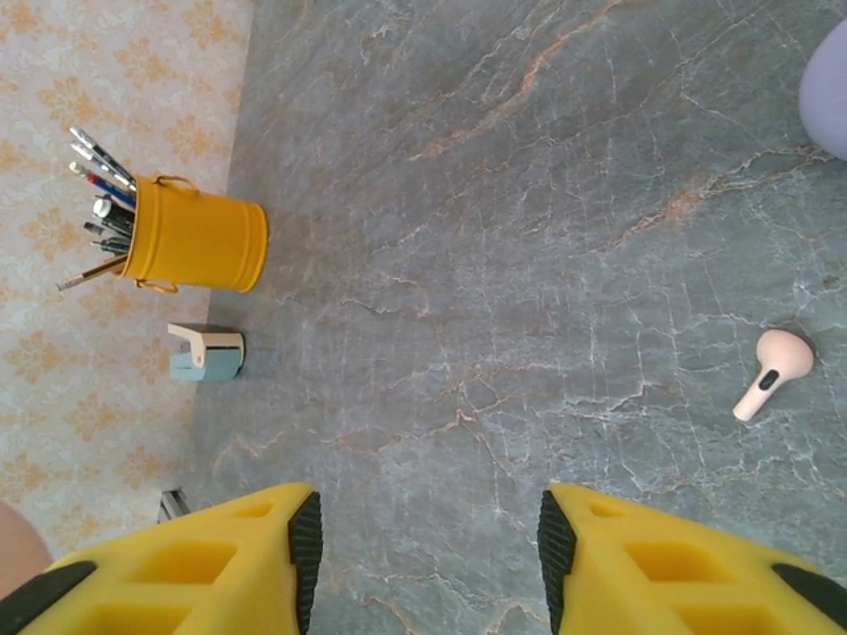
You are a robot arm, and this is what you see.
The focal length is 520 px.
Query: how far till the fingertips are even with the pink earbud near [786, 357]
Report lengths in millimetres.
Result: 69mm
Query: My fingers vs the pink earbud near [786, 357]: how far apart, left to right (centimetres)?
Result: right: 11.1cm
